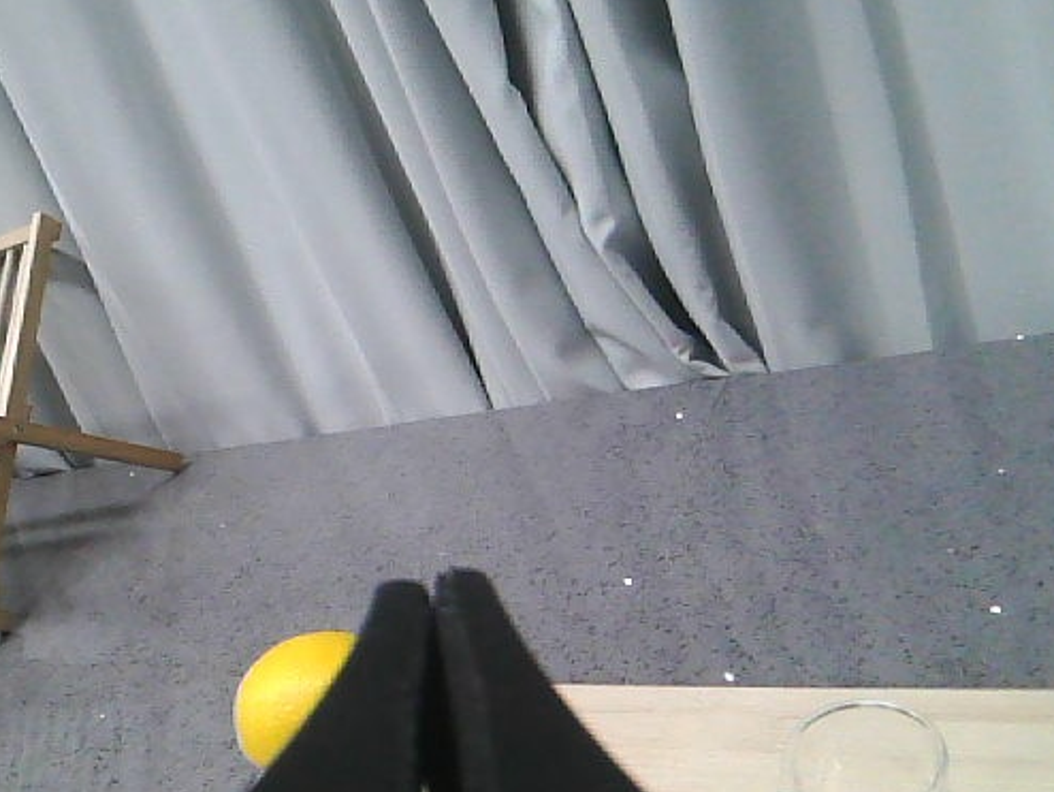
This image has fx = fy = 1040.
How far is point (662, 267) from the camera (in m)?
0.732
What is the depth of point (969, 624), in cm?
46.5
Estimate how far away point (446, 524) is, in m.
0.726
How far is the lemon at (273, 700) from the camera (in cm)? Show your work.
Actual span ≈ 6.4 cm
Edges: (241, 746), (322, 631)
Span in the image = √((322 - 241)² + (746 - 631)²) = 141 px
Distance = focal length × actual span / span in the image = 1040 × 6.4 / 141 = 47.2 cm
